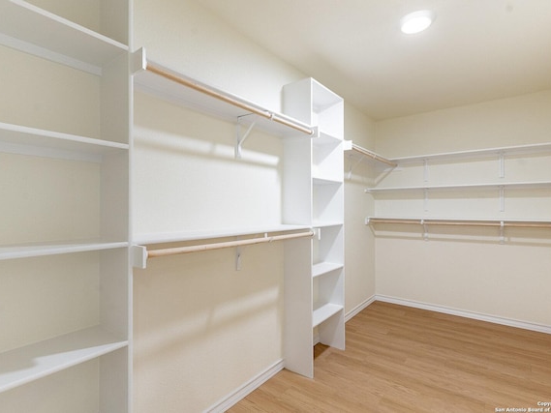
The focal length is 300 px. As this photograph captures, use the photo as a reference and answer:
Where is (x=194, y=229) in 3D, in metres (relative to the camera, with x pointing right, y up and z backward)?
(-0.47, -0.13, -1.75)

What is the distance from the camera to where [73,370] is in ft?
3.97

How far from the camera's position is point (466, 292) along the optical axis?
144 inches

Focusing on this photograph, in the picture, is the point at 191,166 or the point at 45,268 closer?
the point at 45,268

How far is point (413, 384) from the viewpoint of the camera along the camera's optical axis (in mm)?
2268

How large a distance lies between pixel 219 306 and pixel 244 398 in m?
0.71

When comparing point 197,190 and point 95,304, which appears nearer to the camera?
point 95,304

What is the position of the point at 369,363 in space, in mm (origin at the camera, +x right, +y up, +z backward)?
(783, -1315, -2573)

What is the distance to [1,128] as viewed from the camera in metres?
0.86

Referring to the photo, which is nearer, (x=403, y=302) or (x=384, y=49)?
(x=384, y=49)

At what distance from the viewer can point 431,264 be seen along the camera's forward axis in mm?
3863

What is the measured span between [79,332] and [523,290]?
4.09 meters

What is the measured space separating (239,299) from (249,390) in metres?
0.66

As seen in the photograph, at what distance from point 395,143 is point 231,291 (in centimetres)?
321

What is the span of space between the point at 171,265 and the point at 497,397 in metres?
2.36

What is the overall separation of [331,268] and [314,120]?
1.37 m

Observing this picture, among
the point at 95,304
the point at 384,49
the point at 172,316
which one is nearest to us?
the point at 95,304

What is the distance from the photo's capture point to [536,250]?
328cm

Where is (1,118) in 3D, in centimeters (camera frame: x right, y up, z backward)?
(-98, 31, -106)

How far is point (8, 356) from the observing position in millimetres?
1024

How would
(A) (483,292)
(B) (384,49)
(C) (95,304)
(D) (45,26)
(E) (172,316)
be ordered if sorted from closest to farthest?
(D) (45,26), (C) (95,304), (E) (172,316), (B) (384,49), (A) (483,292)

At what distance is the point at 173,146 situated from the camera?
5.41 feet

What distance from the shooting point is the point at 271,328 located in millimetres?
2359
